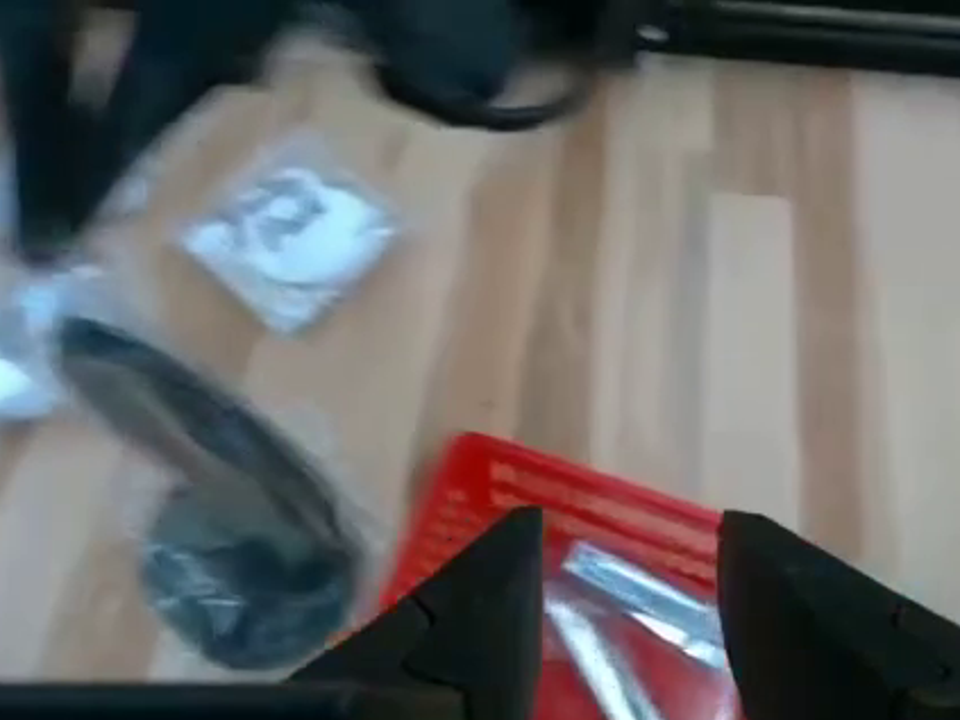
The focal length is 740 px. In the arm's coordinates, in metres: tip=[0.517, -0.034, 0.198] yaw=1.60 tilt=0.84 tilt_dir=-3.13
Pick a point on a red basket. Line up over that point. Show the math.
Red basket: at (498, 475)
Going straight down, the gripper lands at: (579, 692)
Gap right in the image ≈ -0.033 m
Gap up in the image ≈ 0.077 m
Image right, in the arm's axes = (cos(yaw), sin(yaw)) = (cos(1.60), sin(1.60)) = (-0.029, 1.000)
Image up, in the arm's axes = (-sin(yaw), cos(yaw)) = (-1.000, -0.029)
Move = gap right × image right + gap up × image up = -0.033 × (-0.029, 1.000) + 0.077 × (-1.000, -0.029) = (-0.076, -0.035) m
New position = tip + move = (0.517, -0.034) + (-0.076, -0.035) = (0.441, -0.069) m
Length of the move = √((-0.076)² + (-0.035)²) = 0.084 m
Lined up before moving (within 0.02 m)? 0.084 ≥ 0.02, so no
